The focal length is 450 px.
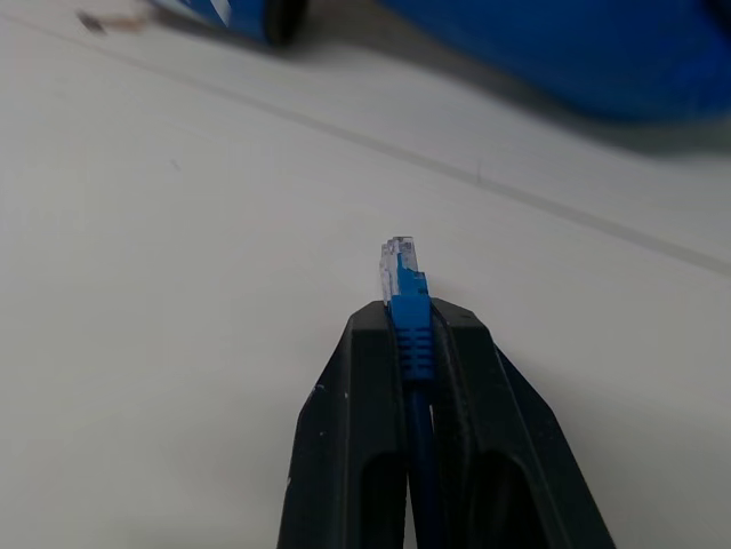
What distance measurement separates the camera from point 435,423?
0.075 m

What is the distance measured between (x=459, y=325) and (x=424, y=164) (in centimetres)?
12.1

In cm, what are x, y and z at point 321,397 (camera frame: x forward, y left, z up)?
(6.8, 0.6, -1.9)

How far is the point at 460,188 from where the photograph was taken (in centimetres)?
17.7

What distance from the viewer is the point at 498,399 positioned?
63mm

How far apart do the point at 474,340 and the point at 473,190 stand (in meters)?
0.116

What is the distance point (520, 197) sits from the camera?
6.97 inches

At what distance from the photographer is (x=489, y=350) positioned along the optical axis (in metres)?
0.071

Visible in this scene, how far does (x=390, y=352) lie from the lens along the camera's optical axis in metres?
0.072

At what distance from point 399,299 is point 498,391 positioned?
0.096 feet

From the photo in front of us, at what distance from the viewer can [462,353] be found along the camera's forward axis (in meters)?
0.070

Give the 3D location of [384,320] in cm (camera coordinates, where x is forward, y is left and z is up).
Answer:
(8.3, -0.5, -0.9)

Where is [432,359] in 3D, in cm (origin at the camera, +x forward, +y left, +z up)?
(8.0, -1.3, -1.5)

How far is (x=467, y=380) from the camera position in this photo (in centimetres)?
6.6

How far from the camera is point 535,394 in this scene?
68 mm
